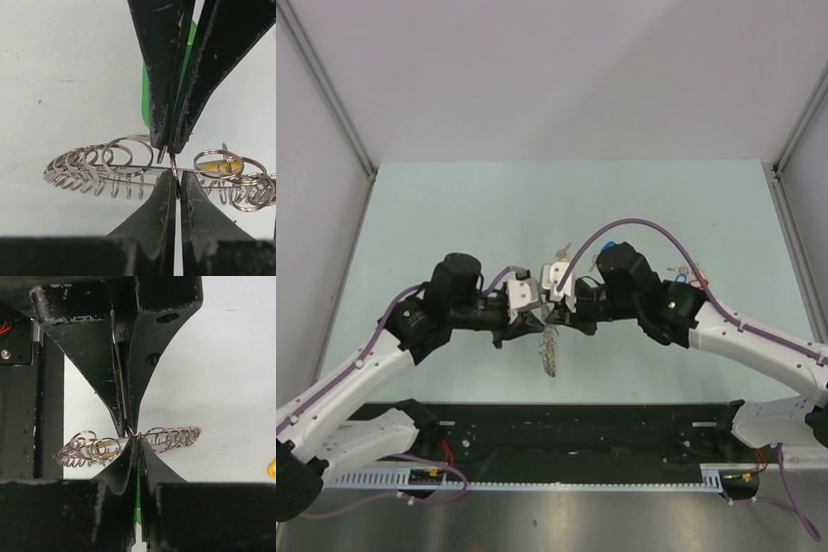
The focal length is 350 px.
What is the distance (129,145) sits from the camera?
351 millimetres

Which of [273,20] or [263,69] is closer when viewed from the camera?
[273,20]

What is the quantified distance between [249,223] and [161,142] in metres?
0.224

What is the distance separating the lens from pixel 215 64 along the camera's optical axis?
0.298ft

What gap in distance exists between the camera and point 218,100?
0.350 metres

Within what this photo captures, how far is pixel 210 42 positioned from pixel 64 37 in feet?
1.071

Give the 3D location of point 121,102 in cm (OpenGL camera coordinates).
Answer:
(-1.6, 3.6, -36.1)

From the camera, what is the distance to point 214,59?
8.9 centimetres

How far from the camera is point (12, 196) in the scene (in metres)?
0.353

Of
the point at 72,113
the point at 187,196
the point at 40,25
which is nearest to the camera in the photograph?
the point at 187,196

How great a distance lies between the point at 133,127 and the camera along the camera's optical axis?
1.156 feet

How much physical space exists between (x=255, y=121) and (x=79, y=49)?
7.86 inches

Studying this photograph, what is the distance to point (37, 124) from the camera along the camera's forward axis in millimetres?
367

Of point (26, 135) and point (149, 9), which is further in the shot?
point (26, 135)

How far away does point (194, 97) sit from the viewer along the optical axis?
104 mm

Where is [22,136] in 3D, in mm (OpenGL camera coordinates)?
(-114, 1, -366)

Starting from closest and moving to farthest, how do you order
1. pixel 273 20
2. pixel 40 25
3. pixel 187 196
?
pixel 273 20 < pixel 187 196 < pixel 40 25

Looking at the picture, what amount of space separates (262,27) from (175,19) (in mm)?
20

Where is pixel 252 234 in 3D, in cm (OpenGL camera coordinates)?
(10.6, -9.0, -31.5)

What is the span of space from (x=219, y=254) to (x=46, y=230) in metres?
0.328

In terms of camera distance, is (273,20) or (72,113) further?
(72,113)

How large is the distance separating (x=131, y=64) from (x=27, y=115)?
4.62 inches

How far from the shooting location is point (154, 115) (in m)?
0.117
